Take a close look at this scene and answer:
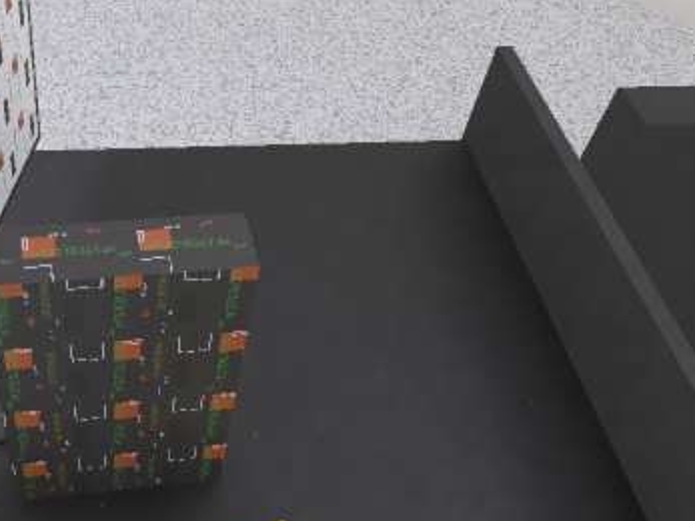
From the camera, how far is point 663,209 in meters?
1.694

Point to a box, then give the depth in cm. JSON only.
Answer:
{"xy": [117, 347], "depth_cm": 62.2}

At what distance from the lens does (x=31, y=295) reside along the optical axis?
55.6 centimetres

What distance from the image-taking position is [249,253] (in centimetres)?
60.6

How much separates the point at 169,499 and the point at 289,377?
0.194 m

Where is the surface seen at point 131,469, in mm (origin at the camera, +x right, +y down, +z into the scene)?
(-196, 191, 755)

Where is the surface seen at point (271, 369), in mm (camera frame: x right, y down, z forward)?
(-81, 116, 914)

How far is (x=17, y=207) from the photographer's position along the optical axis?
100.3 centimetres

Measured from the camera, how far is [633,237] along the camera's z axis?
1.736 meters

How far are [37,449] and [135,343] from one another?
6.32 inches

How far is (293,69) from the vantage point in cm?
291.7

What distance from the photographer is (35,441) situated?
0.683m

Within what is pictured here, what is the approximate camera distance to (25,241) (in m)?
0.571
